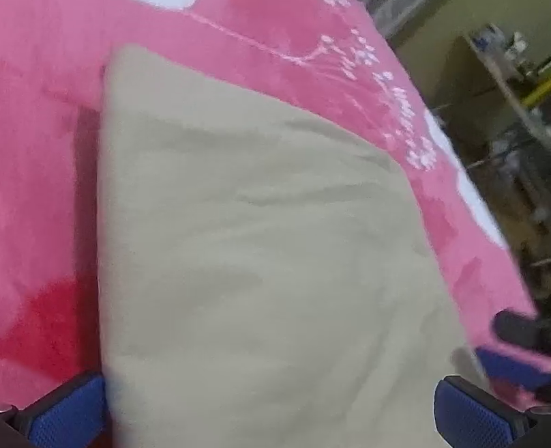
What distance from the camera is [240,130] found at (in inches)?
8.84

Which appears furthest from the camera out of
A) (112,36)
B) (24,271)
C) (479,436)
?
(112,36)

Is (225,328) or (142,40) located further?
(142,40)

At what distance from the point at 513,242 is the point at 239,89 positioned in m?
2.36

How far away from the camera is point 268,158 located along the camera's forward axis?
9.05 inches

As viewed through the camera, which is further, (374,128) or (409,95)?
(409,95)

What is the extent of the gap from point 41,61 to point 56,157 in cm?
6.1

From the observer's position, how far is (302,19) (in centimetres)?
48.4

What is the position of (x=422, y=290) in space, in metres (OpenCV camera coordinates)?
(0.084, 0.037, 0.283)

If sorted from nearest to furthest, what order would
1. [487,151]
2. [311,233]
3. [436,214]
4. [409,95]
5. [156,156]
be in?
[156,156], [311,233], [436,214], [409,95], [487,151]

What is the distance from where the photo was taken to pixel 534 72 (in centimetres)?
190.6

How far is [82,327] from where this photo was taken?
164 mm

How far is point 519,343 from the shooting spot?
257mm

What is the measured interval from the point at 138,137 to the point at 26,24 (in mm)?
107

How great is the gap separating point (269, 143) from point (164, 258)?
8.8 cm

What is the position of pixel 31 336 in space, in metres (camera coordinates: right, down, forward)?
(-0.079, 0.035, 0.150)

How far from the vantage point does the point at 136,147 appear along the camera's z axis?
0.18 meters

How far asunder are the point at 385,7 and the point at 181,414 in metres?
1.85

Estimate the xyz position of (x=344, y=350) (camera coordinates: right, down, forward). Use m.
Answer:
(0.028, 0.052, 0.206)

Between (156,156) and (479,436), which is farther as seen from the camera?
(156,156)

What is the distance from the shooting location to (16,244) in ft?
0.53

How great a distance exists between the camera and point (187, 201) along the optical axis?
0.19 m

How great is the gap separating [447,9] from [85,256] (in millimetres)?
2037
